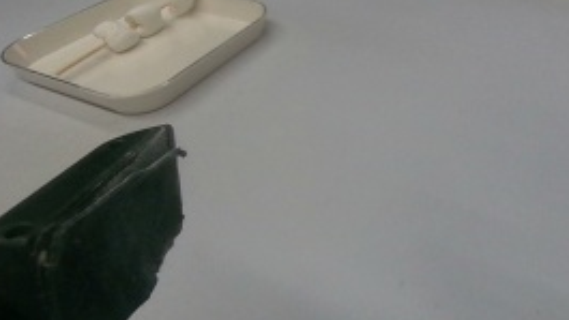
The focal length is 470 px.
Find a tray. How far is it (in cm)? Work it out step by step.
Location: (129, 80)
Opposite edges: (53, 89), (251, 0)
Span in pixels = √((251 − 53)² + (89 − 0)²) = 217 px
Physical span ≈ 15.7 cm
Distance = focal length × physical span ÷ span in pixels = 470 × 15.7 ÷ 217 = 34.0 cm
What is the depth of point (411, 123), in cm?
27.2
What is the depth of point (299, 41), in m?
0.36
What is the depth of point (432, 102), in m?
0.29
